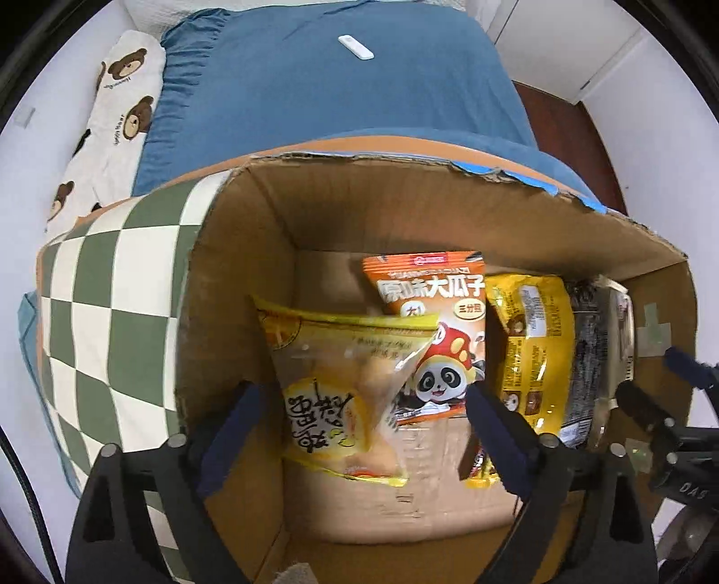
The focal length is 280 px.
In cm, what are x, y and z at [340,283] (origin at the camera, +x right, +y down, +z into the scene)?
(-1.4, -1.4, 17.7)

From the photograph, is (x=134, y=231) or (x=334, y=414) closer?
(x=334, y=414)

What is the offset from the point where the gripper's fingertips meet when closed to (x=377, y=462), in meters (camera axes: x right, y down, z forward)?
(0.009, 0.050, 0.003)

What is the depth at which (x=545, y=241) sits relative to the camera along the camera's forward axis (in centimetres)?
12.9

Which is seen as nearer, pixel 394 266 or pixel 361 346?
pixel 361 346

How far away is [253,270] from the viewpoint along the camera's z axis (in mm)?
123

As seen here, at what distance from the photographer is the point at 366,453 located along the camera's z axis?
13.1 centimetres

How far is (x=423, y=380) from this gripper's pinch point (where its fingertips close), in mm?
36

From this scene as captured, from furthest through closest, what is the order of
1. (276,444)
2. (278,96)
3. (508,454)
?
(278,96) → (276,444) → (508,454)

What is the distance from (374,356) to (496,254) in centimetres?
10.3

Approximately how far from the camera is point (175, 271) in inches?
6.66

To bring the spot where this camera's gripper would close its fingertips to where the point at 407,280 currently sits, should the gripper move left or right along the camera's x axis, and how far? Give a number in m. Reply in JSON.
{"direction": "right", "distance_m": 0.025}

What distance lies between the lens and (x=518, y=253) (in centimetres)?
15.1

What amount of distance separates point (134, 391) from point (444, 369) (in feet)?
0.76

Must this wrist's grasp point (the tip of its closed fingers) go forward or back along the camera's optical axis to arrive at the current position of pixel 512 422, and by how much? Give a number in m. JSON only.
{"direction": "back", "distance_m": 0.055}

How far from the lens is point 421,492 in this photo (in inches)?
6.35

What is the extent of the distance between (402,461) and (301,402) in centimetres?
7.0

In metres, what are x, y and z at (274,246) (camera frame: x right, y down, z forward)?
(-0.047, -0.032, 0.143)

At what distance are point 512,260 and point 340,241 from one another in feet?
0.37

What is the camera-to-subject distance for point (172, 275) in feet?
0.55

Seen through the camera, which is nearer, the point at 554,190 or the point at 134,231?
the point at 554,190

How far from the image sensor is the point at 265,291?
5.36 inches

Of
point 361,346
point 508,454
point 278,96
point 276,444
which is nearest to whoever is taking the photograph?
point 508,454

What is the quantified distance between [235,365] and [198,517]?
0.08m

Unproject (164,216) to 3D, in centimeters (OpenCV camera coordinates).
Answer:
(-15.5, -7.0, 17.0)

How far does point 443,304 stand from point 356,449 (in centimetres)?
8.9

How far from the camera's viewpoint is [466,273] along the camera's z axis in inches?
6.06
